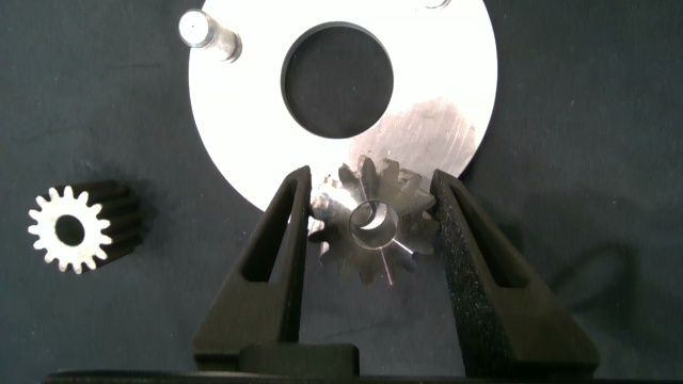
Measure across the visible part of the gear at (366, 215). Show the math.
True size: about 4.1 cm
Edges: (319, 192), (432, 248)
Apparent size = sqrt((432 - 319)^2 + (248 - 192)^2) = 126 px
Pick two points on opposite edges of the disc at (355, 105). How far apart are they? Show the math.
True size: about 13.4 cm
Edges: (192, 105), (492, 105)
Apparent size = 492 - 192 = 300 px
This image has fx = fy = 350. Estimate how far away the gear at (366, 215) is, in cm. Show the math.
Distance from the camera = focal length * true size / apparent size = 350 * 4.1 / 126 = 11.4 cm
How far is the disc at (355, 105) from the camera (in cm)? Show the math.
Distance from the camera = focal length * true size / apparent size = 350 * 13.4 / 300 = 15.6 cm
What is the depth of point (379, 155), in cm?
15.4
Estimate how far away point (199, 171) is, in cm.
17.2
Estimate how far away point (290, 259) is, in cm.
8.1
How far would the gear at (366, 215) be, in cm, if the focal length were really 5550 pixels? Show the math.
Distance from the camera = focal length * true size / apparent size = 5550 * 4.1 / 126 = 180.6 cm
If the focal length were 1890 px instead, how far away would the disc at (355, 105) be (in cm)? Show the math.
Distance from the camera = focal length * true size / apparent size = 1890 * 13.4 / 300 = 84.4 cm
